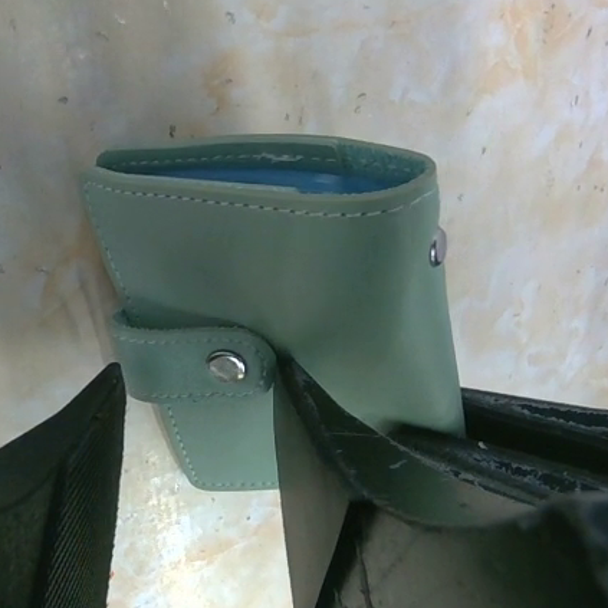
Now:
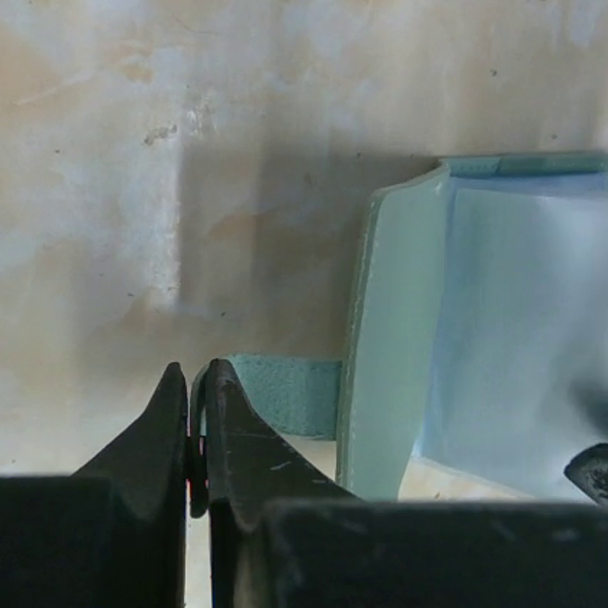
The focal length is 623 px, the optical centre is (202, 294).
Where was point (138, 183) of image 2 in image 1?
out of view
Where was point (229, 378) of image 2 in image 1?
on the gripper
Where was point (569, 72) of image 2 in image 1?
[42, 3]
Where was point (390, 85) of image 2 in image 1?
out of view
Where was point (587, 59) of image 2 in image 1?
out of view
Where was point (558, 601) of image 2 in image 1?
on the gripper
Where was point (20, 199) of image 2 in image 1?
out of view
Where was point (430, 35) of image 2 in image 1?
out of view
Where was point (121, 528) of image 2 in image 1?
on the gripper
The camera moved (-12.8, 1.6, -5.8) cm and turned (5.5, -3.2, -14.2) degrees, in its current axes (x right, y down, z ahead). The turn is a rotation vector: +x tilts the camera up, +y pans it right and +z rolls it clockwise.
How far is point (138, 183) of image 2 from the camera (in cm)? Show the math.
In image 1: out of view, so can't triangulate
Estimated depth ≈ 15.3 cm
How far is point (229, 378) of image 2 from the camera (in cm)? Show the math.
In image 1: it moves with the camera, so can't triangulate
Estimated depth ≈ 13.0 cm
